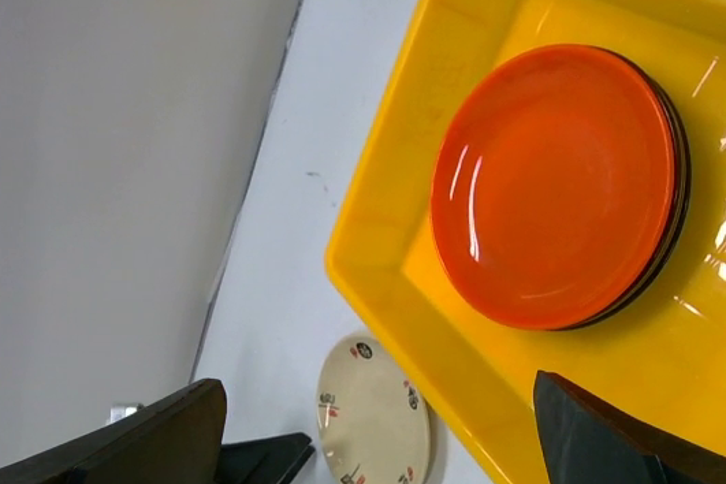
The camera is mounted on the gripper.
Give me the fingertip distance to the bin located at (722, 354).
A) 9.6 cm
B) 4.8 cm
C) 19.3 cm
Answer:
C)
